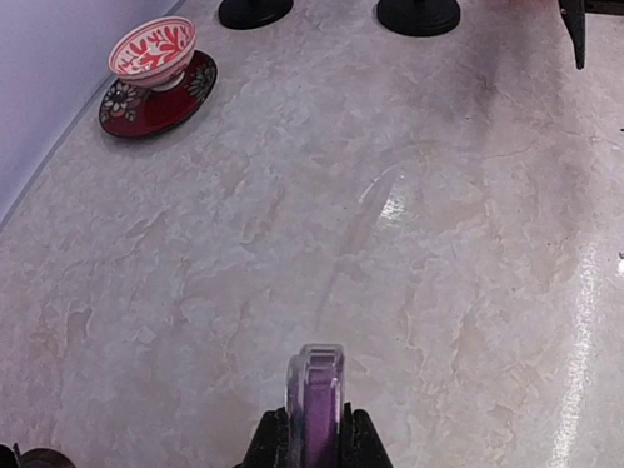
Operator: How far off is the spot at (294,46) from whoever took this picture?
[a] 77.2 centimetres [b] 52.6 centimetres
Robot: [b]
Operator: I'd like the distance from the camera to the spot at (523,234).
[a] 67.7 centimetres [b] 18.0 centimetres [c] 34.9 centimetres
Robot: [c]
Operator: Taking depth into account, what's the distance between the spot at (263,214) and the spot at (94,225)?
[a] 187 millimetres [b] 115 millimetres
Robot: [a]
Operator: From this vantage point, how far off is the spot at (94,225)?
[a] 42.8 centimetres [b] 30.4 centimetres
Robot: [a]
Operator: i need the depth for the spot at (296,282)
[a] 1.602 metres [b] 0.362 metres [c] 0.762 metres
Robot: [b]
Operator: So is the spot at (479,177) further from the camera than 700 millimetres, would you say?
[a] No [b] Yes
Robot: [a]
